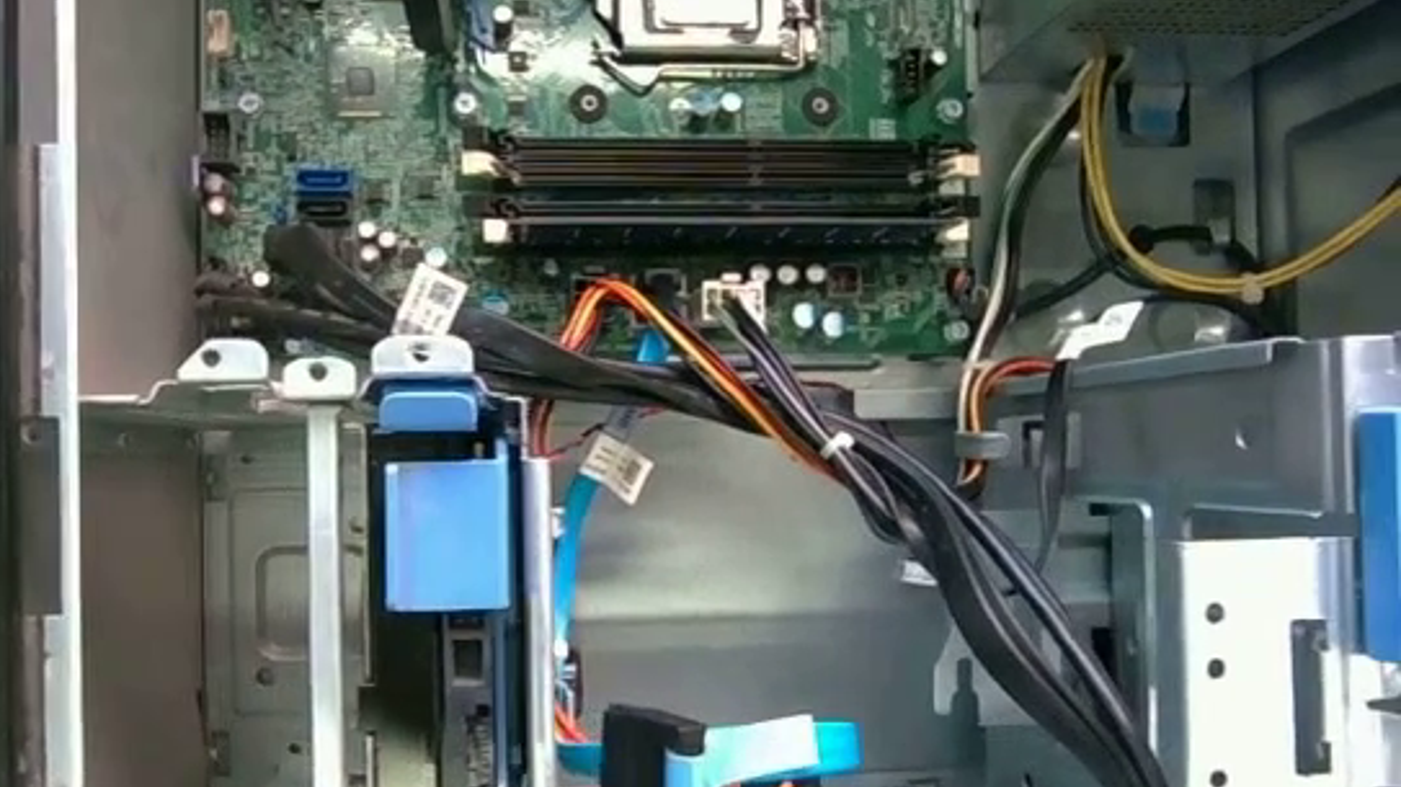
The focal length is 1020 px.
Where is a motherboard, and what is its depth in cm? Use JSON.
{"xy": [532, 52], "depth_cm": 32.3}
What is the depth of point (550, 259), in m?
0.321
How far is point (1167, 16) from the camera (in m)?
0.295
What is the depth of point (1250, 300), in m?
0.286
